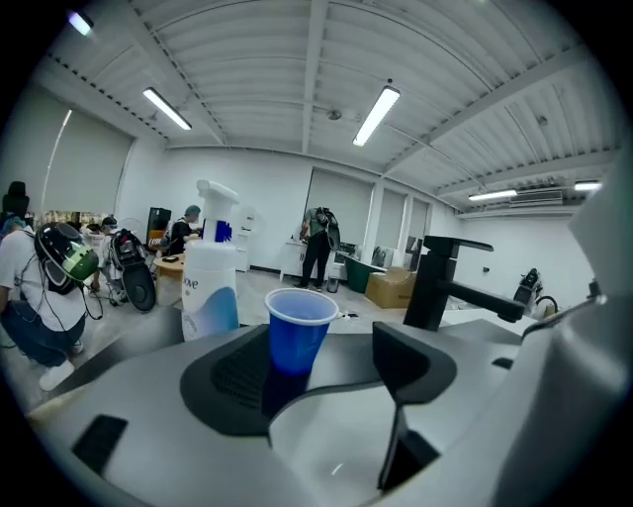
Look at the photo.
Between the cup at <298, 330> and the spot at pixel <316, 295>, what's the distance, in m? Return JSON. Answer: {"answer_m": 0.056}
depth from camera for the bottle at <210, 281>
Report lengths in m. Return JSON. Answer: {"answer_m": 0.107}
How far is the spot at pixel <195, 152> located from the bottle at <210, 281>, in m? Return JSON. Answer: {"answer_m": 4.631}
am i right that the spot at pixel <339, 121> is further from camera than the cup at <298, 330>
Return JSON. Answer: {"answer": true}
Depth-wise, how much farther is the spot at pixel <341, 342> than the spot at pixel <434, 257>, in m? Return JSON. Answer: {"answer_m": 0.034}
Would you say the spot at pixel <316, 295> or the spot at pixel <313, 262> is farther from the camera? Return JSON. Answer: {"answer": "spot at pixel <313, 262>"}
